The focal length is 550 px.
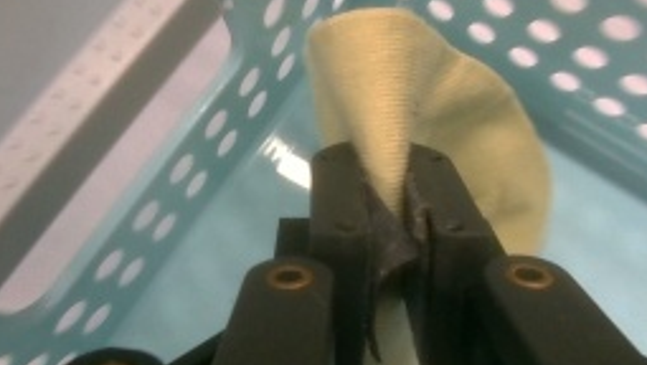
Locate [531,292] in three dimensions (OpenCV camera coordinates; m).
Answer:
(0.026, 0.014, 0.069)

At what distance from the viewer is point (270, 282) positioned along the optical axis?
7.1cm

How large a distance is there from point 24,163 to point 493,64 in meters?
0.142

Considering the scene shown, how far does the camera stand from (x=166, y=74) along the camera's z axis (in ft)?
0.372

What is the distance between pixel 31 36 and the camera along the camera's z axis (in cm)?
13.6

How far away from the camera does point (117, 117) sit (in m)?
0.107

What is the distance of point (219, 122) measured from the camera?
14.8 centimetres

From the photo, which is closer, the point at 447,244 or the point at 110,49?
the point at 447,244

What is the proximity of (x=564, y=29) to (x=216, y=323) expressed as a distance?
0.437 ft

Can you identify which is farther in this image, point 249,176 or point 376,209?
point 249,176

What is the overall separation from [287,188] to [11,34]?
0.294ft

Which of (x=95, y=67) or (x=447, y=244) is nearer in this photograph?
(x=447, y=244)

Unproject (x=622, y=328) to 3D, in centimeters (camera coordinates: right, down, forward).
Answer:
(9.3, 4.5, 17.3)

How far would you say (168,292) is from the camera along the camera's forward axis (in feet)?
0.565

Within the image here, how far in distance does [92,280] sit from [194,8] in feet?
0.230

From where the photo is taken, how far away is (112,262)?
13.9 cm

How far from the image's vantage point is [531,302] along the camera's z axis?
67mm
